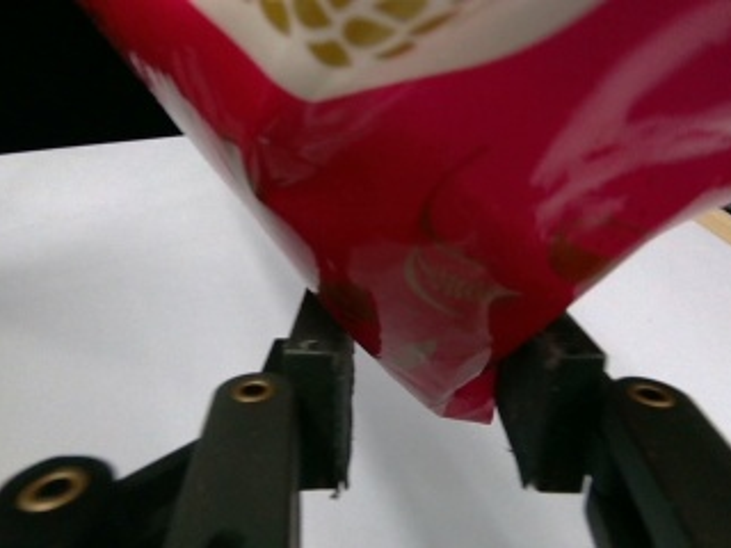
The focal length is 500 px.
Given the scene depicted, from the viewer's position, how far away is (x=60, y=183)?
326mm

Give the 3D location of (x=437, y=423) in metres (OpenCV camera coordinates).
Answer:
(0.034, 0.070, 0.231)

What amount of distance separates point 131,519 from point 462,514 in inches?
6.71

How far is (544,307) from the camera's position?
0.221 ft

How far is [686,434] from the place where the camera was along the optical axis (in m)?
0.061

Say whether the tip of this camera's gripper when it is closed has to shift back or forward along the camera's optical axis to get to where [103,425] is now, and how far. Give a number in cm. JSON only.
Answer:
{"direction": "forward", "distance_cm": 9.8}

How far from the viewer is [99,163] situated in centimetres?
34.9

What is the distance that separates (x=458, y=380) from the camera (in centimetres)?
8.6

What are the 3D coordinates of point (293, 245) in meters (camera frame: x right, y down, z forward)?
(-0.010, -0.004, 0.070)

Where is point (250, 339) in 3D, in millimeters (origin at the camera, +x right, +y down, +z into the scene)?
(-59, 33, 253)

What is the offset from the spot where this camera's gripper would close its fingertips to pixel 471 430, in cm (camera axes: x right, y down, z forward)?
(3.9, 6.7, 11.9)

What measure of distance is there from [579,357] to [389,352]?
1.15 inches

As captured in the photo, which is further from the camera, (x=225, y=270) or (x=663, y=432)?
(x=225, y=270)

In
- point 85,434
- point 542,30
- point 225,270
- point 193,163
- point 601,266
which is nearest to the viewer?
point 542,30

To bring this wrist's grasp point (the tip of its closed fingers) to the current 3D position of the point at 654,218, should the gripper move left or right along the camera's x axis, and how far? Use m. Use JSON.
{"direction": "right", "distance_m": 0.026}

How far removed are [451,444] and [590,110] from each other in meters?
0.199

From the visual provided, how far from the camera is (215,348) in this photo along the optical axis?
0.246 metres

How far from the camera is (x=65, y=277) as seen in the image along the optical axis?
26.8 centimetres

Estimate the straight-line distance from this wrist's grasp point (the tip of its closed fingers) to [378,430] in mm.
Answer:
130

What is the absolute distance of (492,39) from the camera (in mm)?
46

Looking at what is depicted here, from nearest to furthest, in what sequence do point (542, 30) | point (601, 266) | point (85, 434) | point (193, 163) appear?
point (542, 30), point (601, 266), point (85, 434), point (193, 163)

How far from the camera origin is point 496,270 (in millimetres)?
62

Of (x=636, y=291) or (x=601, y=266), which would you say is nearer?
(x=601, y=266)

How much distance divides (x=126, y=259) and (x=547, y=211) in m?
0.276

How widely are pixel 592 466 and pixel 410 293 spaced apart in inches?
1.51

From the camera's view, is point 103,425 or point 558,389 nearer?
point 558,389

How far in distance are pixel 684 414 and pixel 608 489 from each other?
14 mm
